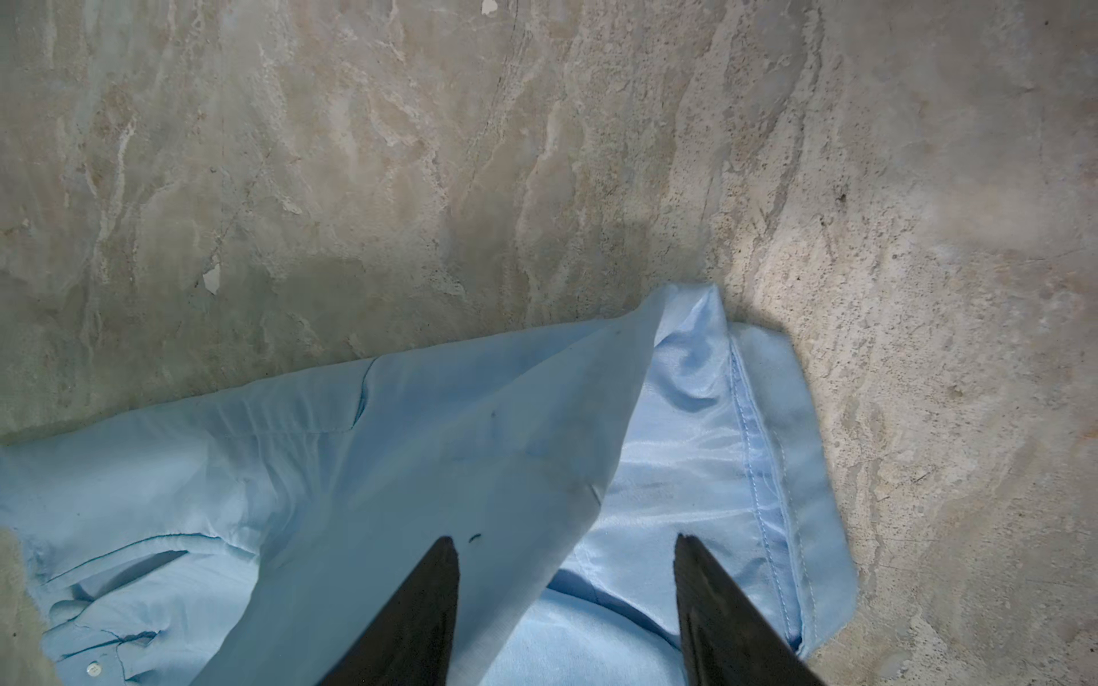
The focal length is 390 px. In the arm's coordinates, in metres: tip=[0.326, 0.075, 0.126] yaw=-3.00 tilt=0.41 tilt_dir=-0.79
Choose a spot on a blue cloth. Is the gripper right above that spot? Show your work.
Blue cloth: pixel (226, 522)
Where the gripper would land: (615, 404)
Error right in the picture ≈ -0.260 m
Error up in the picture ≈ -0.091 m
Picture right, in the arm's axes = (cos(yaw), sin(yaw)) = (cos(-3.00), sin(-3.00)) = (-0.990, -0.141)
Picture up, in the arm's axes = (-sin(yaw), cos(yaw)) = (0.141, -0.990)
Move = error right × picture right + error up × picture up = -0.260 × (-0.990, -0.141) + (-0.091) × (0.141, -0.990) = (0.245, 0.127) m
Target = tip + move = (0.326, 0.075) + (0.245, 0.127) = (0.571, 0.202) m
Distance to move = √(0.245² + 0.127²) = 0.276 m
Lined up (within 0.02 m)? 0.276 ≥ 0.02, so no
